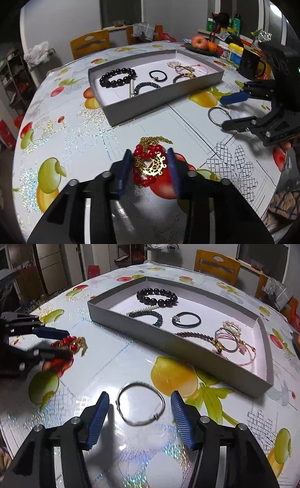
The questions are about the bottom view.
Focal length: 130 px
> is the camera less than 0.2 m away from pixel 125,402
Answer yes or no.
yes
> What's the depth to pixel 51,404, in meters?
Approximately 0.118 m.
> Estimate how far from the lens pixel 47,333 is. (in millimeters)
That's 151 mm.
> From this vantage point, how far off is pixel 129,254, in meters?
Looks like 1.870 m.
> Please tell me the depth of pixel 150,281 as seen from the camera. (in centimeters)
I'd say 29.2 cm.
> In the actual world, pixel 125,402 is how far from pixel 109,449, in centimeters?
The distance is about 5.1 cm.
